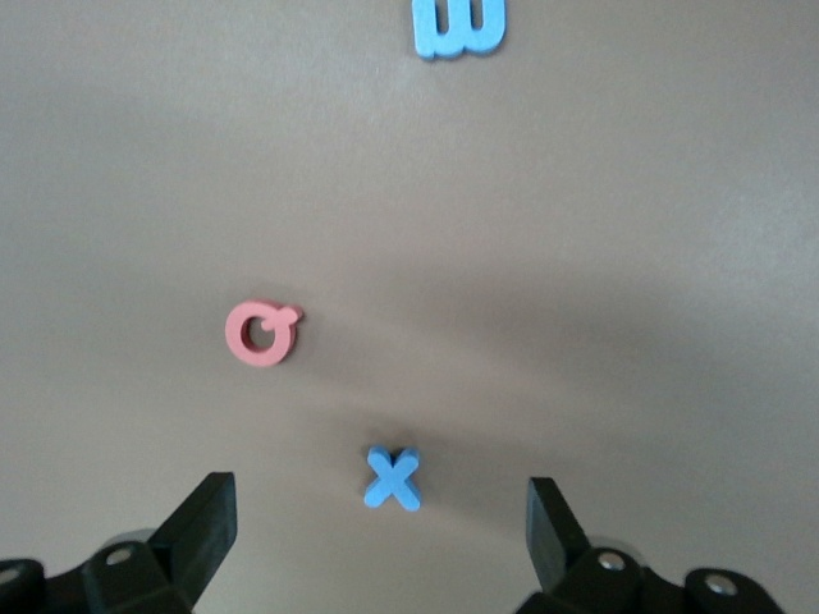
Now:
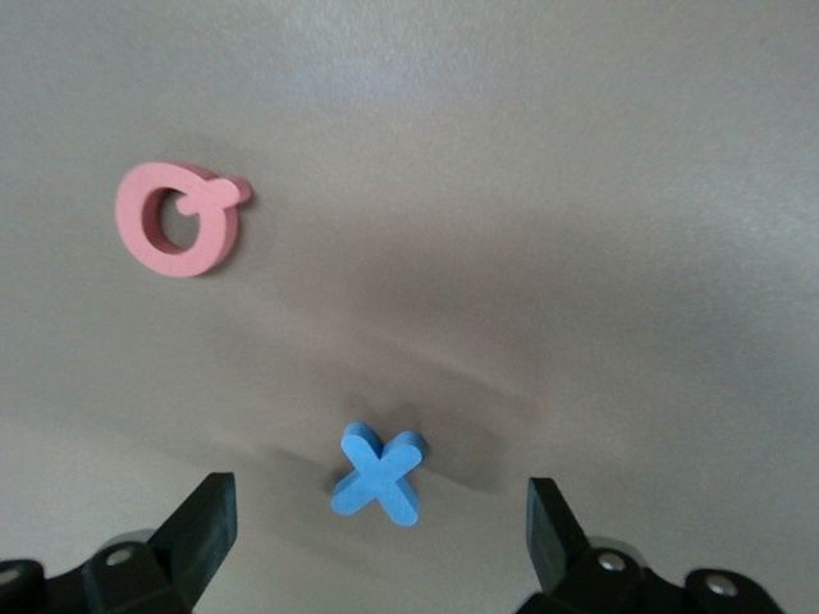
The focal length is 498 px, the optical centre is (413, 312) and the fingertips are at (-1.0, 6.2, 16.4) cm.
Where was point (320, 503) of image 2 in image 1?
[356, 501]
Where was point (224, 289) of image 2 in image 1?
[289, 371]
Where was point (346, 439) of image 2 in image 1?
[370, 456]
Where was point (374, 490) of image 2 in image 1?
[390, 488]
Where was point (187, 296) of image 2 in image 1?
[266, 376]
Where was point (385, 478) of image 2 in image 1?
[397, 479]
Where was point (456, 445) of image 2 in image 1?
[452, 454]
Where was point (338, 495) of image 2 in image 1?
[368, 494]
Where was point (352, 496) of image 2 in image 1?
[377, 494]
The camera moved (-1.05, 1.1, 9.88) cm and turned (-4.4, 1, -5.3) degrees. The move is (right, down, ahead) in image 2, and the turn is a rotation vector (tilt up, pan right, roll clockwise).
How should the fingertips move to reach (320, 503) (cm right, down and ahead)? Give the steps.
Match in image 1: (356, 501)
Lens distortion: small
Corrected for the turn = (356, 501) rotated by (4.4, -1, 5.3) degrees = (334, 453)
Disparity in y = 453 − 503 = -50 px
Pixels from centre = 453 − 312 = 141 px
Depth = (focal length × move down − pixels from centre × move ahead) ÷ disparity = (498 × 1.1 − 141 × 9.88) ÷ (-50) = (547.8 − 1393.08) ÷ (-50) = -845.28 ÷ (-50) = 16.9 cm
Right of the camera = (x − centre x) × depth ÷ focal length = (320 − 413) × 16.9 ÷ 498 = -3.2 cm
Down from the camera = (y − centre y) × depth ÷ focal length = (503 − 312) × 16.9 ÷ 498 = 6.5 cm
Offset = (right, down, depth) − fingertips = (-3.2, 6.5, 16.9) − (-1.0, 6.2, 16.4) = (-2.2, 0.3, 0.5) cm
Would closing now pinch that exact spot? maybe
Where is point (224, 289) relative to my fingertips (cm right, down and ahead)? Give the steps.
Match in image 1: (289, 371)
Lens distortion: small
Corrected for the turn = (289, 371) rotated by (4.4, -1, 5.3) degrees = (277, 321)
Disparity in x = 277 − 224 = 53 px
Pixels from centre = 277 − 413 = -136 px
Depth = (focal length × move right − pixels from centre × move ahead) ÷ disparity = (498 × (-1.05) − (-136) × 9.88) ÷ 53 = (-522.9 − (-1343.68)) ÷ 53 = 820.78 ÷ 53 = 15.5 cm
Right of the camera = (x − centre x) × depth ÷ focal length = (224 − 413) × 15.5 ÷ 498 = -5.9 cm
Down from the camera = (y − centre y) × depth ÷ focal length = (289 − 312) × 15.5 ÷ 498 = -0.7 cm
Offset = (right, down, depth) − fingertips = (-5.9, -0.7, 15.5) − (-1.0, 6.2, 16.4) = (-4.9, -6.9, -0.9) cm
Would closing now pinch that exact spot? no
